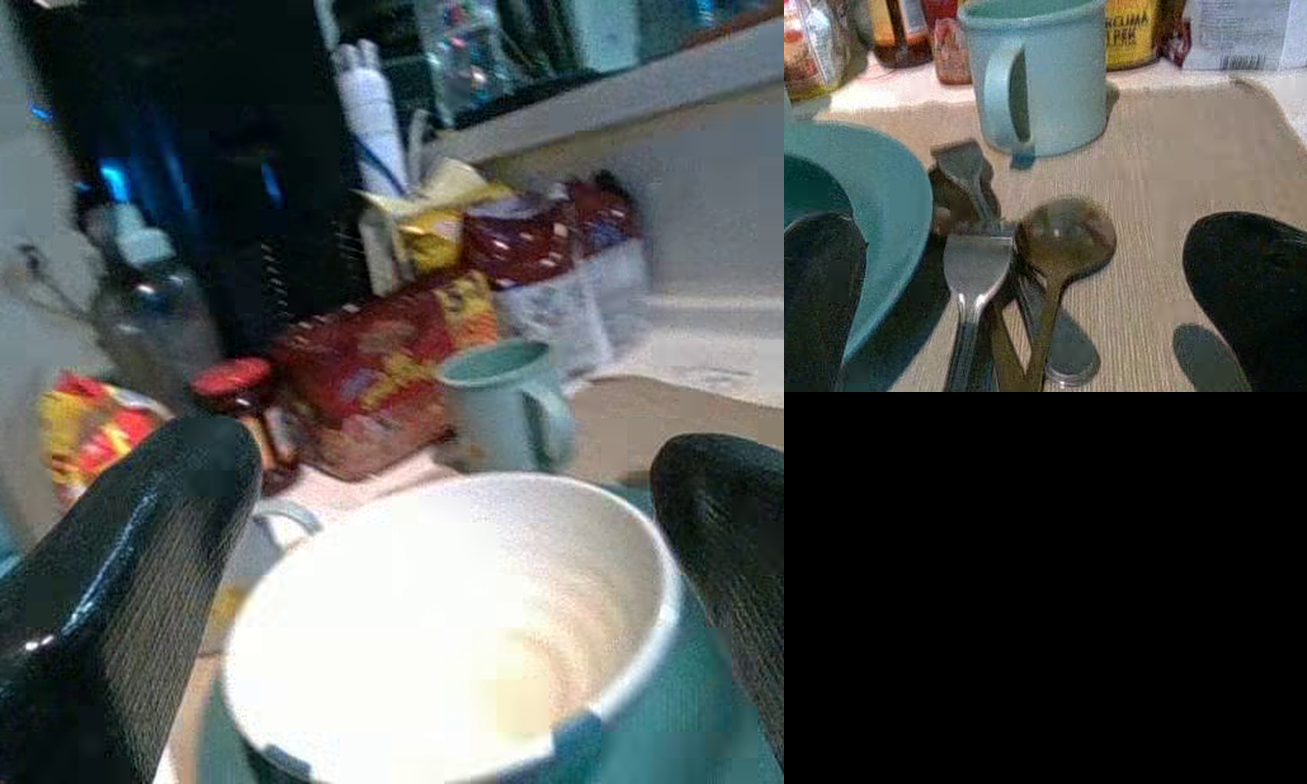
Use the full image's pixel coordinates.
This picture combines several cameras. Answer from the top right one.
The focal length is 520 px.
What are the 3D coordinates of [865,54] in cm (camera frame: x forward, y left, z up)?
(45.0, 16.2, 12.7)

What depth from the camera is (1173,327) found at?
0.581ft

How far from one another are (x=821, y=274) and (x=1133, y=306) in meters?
0.132

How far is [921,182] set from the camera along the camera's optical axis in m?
0.209

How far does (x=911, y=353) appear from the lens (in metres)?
0.172

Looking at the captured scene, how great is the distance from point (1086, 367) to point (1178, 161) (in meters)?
0.134

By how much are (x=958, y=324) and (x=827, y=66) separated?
30.2 cm

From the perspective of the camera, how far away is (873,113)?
14.09 inches

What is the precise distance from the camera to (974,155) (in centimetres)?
26.8

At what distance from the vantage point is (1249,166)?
0.256 m

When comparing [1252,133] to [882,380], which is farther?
[1252,133]

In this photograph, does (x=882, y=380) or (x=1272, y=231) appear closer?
(x=1272, y=231)

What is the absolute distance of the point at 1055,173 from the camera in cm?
26.5

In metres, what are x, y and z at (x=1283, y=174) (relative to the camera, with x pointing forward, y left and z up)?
(0.249, -0.108, 0.010)

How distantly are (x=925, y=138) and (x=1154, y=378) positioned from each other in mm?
207

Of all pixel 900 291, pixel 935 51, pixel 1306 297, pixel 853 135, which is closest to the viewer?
pixel 1306 297

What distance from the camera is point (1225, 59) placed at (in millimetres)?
351
